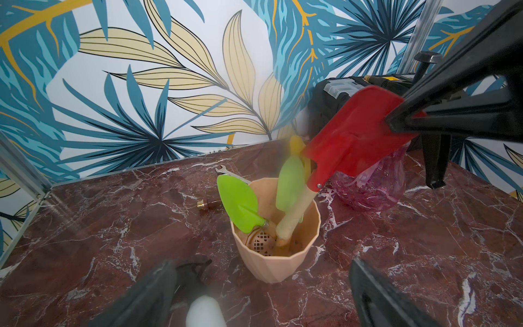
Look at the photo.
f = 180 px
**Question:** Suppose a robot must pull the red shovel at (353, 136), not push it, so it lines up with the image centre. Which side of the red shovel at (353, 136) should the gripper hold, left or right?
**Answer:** Left

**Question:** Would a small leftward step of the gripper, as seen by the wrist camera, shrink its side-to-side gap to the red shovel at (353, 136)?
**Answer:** No

